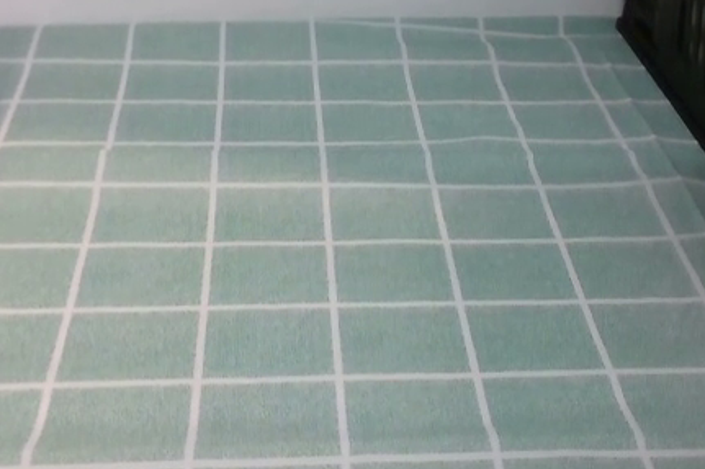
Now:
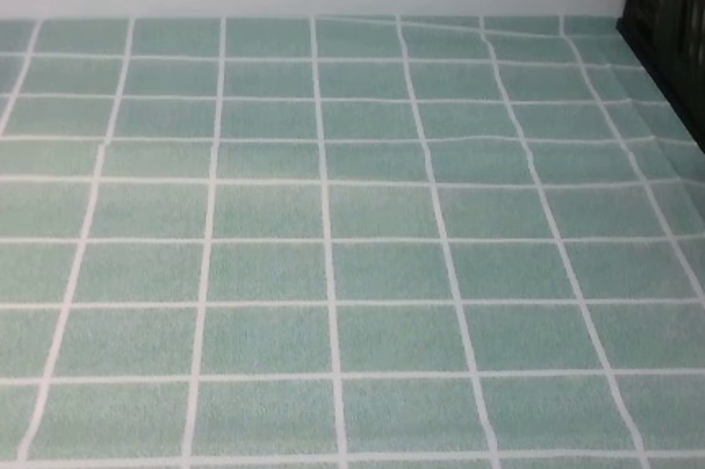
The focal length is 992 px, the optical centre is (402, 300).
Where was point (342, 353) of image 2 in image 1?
[344, 356]
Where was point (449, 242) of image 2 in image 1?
[450, 244]
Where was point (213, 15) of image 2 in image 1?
[213, 19]
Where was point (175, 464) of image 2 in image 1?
[178, 468]
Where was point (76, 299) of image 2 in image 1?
[78, 304]
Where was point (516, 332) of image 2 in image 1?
[517, 333]
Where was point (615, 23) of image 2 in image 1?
[615, 23]
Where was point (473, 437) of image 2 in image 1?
[476, 438]
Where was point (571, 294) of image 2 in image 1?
[573, 295]
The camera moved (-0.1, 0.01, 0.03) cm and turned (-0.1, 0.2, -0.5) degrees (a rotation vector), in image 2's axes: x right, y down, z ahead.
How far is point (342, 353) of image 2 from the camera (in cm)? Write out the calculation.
In image 1: (344, 356)
Lens distortion: small
Without the rotation = (344, 356) rotated by (0.1, -0.2, 0.5) degrees = (340, 354)
Parallax in x = 340 − 342 = -2 px, too small to triangulate
Estimated depth ≈ 37.3 cm
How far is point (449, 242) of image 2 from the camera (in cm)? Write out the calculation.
In image 1: (450, 244)
Lens distortion: small
Without the rotation = (450, 244) rotated by (0.1, -0.2, 0.5) degrees = (447, 243)
Parallax in x = 447 − 449 = -2 px, too small to triangulate
Estimated depth ≈ 43.1 cm
